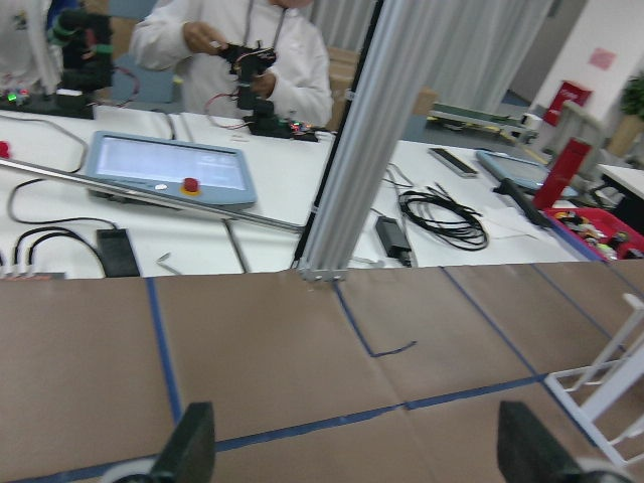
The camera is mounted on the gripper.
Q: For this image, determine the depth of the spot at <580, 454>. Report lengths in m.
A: 0.566 m
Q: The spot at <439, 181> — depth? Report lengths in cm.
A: 132.8 cm
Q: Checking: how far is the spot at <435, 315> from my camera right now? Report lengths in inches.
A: 27.5 in
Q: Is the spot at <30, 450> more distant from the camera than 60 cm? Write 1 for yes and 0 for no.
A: 0
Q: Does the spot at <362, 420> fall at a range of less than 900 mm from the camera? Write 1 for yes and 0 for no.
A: 1
